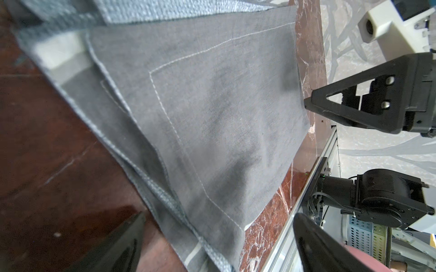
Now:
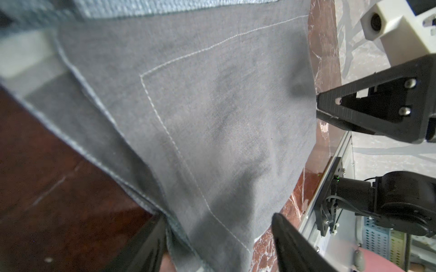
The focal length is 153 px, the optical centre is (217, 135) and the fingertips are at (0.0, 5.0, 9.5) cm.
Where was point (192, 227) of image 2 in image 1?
[191, 207]
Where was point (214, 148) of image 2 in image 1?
[211, 139]
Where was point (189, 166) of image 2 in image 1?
[189, 154]
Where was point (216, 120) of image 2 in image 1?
[212, 114]
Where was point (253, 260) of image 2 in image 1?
[244, 249]
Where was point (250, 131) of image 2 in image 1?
[242, 125]
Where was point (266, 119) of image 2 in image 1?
[257, 115]
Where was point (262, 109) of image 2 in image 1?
[254, 106]
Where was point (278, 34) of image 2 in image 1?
[268, 39]
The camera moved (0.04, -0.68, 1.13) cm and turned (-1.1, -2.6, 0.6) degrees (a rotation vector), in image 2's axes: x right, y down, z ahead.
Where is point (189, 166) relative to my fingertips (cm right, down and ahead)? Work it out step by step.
Match in image 1: (189, 154)
Lens distortion: small
With the camera's turn undone = (189, 154) rotated by (1.1, 2.6, -0.6) degrees = (196, 151)
Disparity in y = 151 - 166 = -15 px
Pixels from centre = 151 - 135 = 16 px
Depth = (focal length * move down - pixels from centre * move ahead) / disparity = (153 * (-0.68) - 16 * 1.13) / (-15) = (-104.04 - 18.08) / (-15) = -122.12 / (-15) = 8.1 cm
Right of the camera = (x - centre x) * depth / focal length = (189 - 217) * 8.1 / 153 = -1.5 cm
Down from the camera = (y - centre y) * depth / focal length = (166 - 135) * 8.1 / 153 = 1.6 cm
Offset = (right, down, depth) - fingertips = (-1.5, 1.6, 8.1) - (0.0, 5.0, 9.5) = (-1.5, -3.4, -1.4) cm
Would the fingertips close on that exact spot? no
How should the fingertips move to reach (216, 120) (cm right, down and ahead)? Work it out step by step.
Match in image 1: (212, 114)
Lens distortion: small
With the camera's turn undone = (212, 114) rotated by (1.1, 2.6, -0.6) degrees = (219, 111)
Disparity in y = 111 - 120 = -9 px, too small to triangulate
Depth: about 9.8 cm
Right of the camera = (x - centre x) * depth / focal length = (216 - 217) * 9.8 / 153 = -0.1 cm
Down from the camera = (y - centre y) * depth / focal length = (120 - 135) * 9.8 / 153 = -1.0 cm
Offset = (right, down, depth) - fingertips = (-0.1, -1.0, 9.8) - (0.0, 5.0, 9.5) = (-0.1, -6.0, 0.3) cm
Would the fingertips close on that exact spot? no
